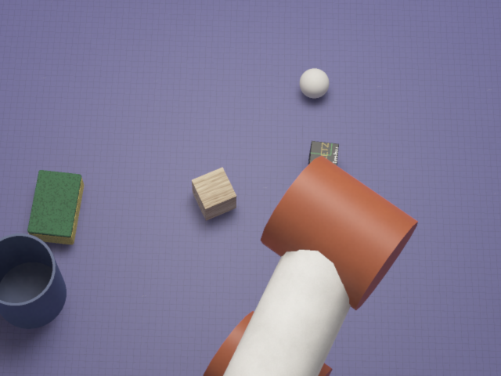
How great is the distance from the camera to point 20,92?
156.0 centimetres

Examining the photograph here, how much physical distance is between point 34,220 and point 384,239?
592 millimetres

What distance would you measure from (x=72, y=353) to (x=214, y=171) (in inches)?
11.33

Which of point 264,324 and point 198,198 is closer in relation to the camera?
point 264,324

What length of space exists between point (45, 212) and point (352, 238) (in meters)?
0.57

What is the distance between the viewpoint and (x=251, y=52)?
5.217 ft

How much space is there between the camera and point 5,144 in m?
1.53

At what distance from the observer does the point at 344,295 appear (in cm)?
102.7

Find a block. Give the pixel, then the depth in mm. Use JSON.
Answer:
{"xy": [214, 193], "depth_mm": 1466}

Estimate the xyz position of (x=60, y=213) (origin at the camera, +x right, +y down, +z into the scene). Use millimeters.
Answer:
(-239, 32, 1461)

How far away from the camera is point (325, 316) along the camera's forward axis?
3.331 ft

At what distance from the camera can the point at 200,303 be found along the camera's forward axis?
1457 mm

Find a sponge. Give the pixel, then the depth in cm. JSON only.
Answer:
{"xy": [55, 207], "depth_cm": 146.4}

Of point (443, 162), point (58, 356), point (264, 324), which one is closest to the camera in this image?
point (264, 324)

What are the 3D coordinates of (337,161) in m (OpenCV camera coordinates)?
(0.111, -0.034, 1.481)

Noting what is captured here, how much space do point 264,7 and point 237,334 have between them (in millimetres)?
559

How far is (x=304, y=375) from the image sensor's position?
101.0 centimetres

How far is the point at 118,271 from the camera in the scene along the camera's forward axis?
1470 mm

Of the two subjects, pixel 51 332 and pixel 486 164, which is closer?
pixel 51 332
